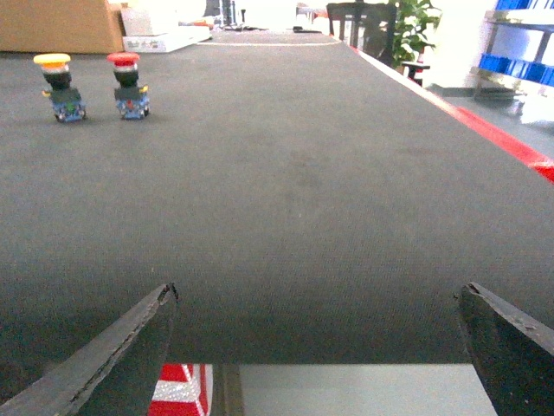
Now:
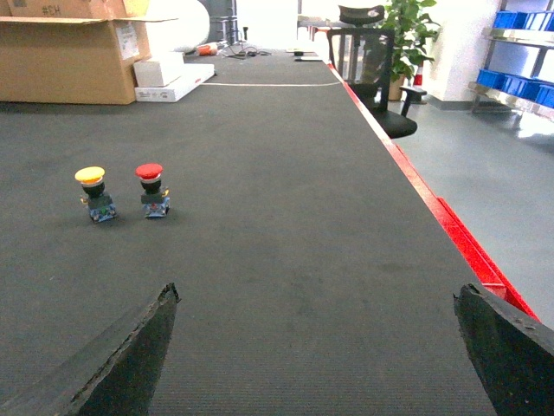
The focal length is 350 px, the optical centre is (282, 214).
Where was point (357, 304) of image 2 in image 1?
[374, 178]
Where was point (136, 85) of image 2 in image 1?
[124, 34]
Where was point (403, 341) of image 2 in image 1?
[436, 207]
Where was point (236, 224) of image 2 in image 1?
[226, 123]
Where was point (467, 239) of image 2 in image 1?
[498, 135]
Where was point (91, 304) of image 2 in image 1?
[39, 178]
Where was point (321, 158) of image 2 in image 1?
[323, 85]
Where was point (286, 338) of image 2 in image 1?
[285, 203]
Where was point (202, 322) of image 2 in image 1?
[178, 192]
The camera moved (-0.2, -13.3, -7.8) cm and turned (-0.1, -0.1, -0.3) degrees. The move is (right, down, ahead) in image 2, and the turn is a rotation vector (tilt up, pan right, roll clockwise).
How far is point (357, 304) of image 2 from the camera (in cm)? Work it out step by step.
In image 1: (374, 178)
Lens distortion: small
Without the rotation = (374, 178) rotated by (0.1, 0.1, 0.3) degrees = (375, 178)
Shift in y = 178 - 304 = -126 px
Pixels from centre = 178 - 214 = -36 px
Depth = (focal length * move down - pixels from centre * move ahead) / shift = (350 * (-13.3) - (-36) * (-7.8)) / (-126) = (-4655 - 280.8) / (-126) = -4935.8 / (-126) = 39.2 cm
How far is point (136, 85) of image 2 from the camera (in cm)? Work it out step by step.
In image 1: (124, 34)
Lens distortion: small
Without the rotation = (124, 34) rotated by (0.1, 0.1, 0.3) degrees = (126, 33)
Shift in y = 33 - 85 = -52 px
Pixels from centre = 33 - 214 = -181 px
Depth = (focal length * move down - pixels from centre * move ahead) / shift = (350 * (-13.3) - (-181) * (-7.8)) / (-52) = (-4655 - 1411.8) / (-52) = -6066.8 / (-52) = 116.7 cm
